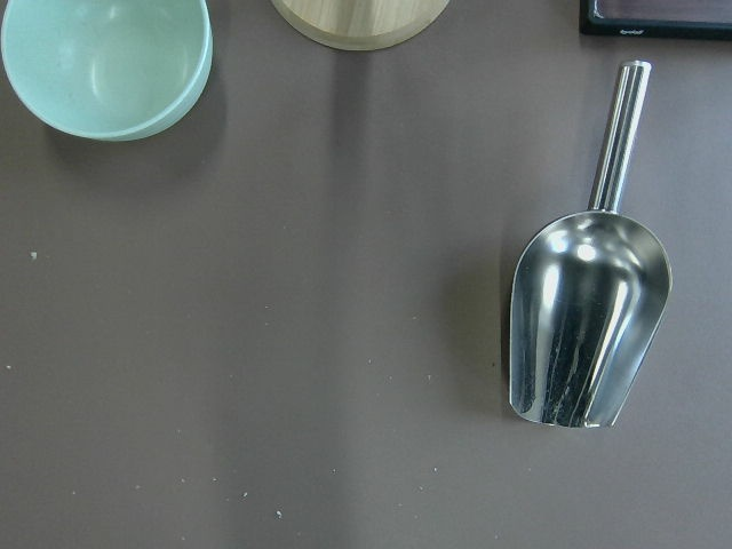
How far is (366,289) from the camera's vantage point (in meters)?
0.376

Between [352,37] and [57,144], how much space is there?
23.0 cm

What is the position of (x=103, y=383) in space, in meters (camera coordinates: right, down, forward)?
(-0.189, 0.079, 0.378)

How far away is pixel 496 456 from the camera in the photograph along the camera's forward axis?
1.203ft

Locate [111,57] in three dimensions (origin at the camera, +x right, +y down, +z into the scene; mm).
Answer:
(-184, -155, 380)

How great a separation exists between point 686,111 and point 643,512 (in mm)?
283

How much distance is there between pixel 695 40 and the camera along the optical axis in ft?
1.240

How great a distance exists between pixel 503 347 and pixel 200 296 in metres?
0.218

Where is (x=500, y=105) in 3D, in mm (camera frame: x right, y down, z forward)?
(96, -120, 380)

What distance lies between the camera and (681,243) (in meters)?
0.371

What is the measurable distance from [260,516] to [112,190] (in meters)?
0.256

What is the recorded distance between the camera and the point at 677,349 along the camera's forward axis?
0.367 meters

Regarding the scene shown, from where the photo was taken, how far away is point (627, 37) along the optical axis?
38.0cm

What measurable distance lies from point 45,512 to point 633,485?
0.413 m

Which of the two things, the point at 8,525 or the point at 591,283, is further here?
the point at 8,525

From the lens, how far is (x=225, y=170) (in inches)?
15.12

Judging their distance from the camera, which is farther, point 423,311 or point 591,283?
point 423,311

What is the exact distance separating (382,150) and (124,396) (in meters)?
0.256

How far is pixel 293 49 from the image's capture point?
388 mm

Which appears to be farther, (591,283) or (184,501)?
(184,501)

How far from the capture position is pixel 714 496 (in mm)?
360
